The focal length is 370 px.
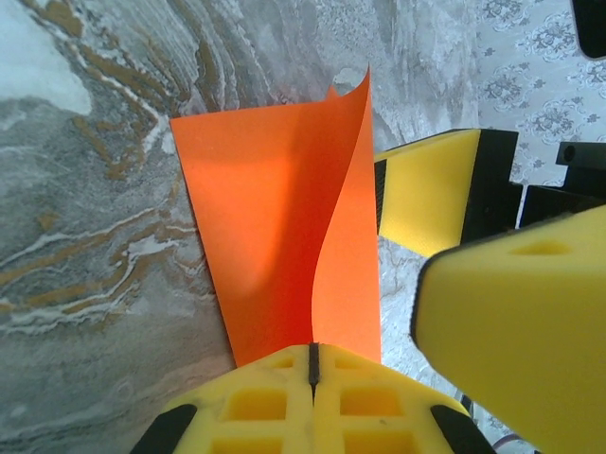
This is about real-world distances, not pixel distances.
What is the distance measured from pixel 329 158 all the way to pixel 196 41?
50 millimetres

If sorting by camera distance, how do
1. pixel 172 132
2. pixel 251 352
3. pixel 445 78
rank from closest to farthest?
pixel 172 132 → pixel 251 352 → pixel 445 78

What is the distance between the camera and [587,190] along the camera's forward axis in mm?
133

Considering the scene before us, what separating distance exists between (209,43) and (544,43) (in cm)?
60.8

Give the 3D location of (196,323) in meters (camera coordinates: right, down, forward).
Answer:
(-0.025, 0.022, 0.084)

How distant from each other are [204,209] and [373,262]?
5.8 centimetres

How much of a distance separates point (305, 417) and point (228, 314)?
4.0 centimetres

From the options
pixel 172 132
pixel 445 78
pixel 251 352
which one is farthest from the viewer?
pixel 445 78

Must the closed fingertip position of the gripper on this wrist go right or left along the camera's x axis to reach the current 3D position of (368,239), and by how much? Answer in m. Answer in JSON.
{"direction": "right", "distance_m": 0.018}

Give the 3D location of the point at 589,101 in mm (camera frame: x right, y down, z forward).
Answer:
(394, -176, 513)

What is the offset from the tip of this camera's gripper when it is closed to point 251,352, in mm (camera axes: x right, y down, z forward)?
(-16, -2, 5)

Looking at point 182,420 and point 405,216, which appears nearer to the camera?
point 182,420

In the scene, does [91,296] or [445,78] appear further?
[445,78]

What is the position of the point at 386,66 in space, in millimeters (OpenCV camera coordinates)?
(41, -84, 194)

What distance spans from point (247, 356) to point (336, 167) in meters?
0.060

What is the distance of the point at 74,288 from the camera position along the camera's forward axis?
0.201 feet

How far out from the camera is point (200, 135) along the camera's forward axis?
0.276 ft

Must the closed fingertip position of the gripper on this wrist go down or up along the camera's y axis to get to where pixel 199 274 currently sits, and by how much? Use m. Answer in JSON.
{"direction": "up", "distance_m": 0.024}

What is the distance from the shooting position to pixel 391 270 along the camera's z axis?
20.4cm

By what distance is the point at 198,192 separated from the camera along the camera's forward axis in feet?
0.274

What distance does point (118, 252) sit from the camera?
0.223 feet

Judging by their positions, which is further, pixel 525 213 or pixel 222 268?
pixel 525 213

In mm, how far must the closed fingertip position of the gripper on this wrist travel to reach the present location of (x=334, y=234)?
39

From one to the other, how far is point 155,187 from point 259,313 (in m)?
0.044

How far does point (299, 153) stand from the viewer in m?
0.112

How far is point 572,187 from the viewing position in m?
0.139

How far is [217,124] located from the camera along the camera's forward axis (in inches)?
3.47
